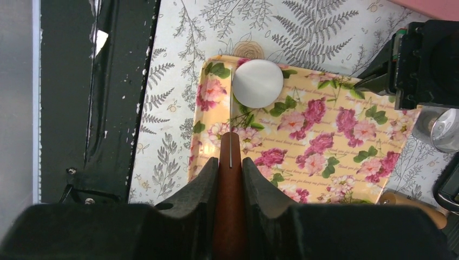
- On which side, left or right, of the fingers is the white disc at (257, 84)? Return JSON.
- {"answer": "right"}
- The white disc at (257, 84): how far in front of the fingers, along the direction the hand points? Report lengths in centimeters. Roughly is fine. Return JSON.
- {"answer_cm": 15}
